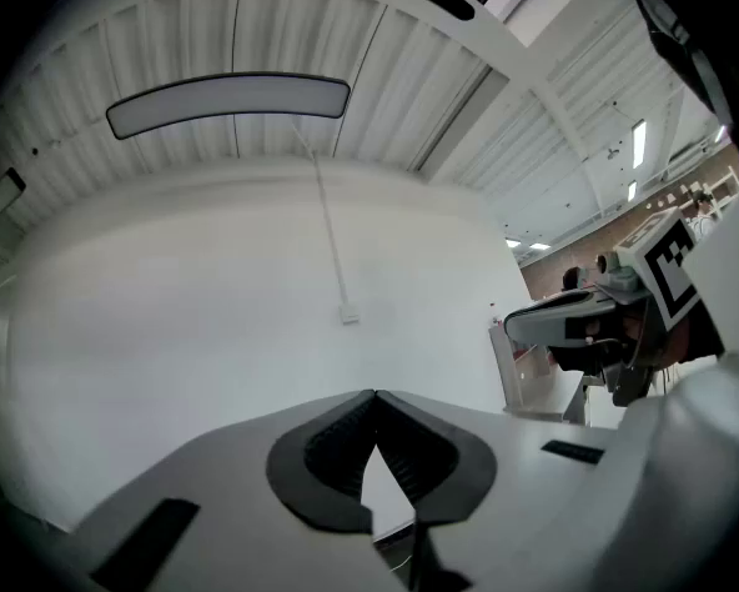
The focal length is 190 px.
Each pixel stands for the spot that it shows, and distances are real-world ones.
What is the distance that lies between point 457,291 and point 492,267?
585 mm

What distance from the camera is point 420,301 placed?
1100mm

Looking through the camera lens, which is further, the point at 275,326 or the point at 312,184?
the point at 312,184

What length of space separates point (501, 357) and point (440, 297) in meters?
0.653

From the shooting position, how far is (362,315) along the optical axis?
0.961 metres

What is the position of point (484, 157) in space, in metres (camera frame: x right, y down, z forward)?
(1.233, -1.498, 1.572)

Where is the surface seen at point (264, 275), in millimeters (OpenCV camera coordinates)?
(-524, -103, 870)

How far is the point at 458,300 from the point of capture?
1.208 metres

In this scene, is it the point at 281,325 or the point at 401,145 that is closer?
the point at 281,325

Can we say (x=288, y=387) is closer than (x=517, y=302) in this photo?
Yes

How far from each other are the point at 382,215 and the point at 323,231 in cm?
44.5

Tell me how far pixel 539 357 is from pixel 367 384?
1.390m

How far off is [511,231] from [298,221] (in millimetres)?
3734

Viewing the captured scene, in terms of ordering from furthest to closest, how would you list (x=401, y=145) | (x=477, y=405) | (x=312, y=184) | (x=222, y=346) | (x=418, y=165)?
(x=418, y=165) → (x=401, y=145) → (x=312, y=184) → (x=477, y=405) → (x=222, y=346)

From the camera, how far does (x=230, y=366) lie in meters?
0.691

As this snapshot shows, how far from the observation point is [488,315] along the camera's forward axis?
1.264 meters

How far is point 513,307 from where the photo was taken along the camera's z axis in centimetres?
141.2

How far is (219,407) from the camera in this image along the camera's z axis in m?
0.616

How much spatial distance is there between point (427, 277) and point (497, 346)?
0.729 meters

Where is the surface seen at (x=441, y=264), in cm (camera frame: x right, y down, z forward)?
(50.5, -22.6, 126.9)

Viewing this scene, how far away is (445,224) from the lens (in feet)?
4.775

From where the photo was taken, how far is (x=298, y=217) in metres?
1.041

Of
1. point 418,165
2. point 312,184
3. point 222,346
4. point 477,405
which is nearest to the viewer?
point 222,346
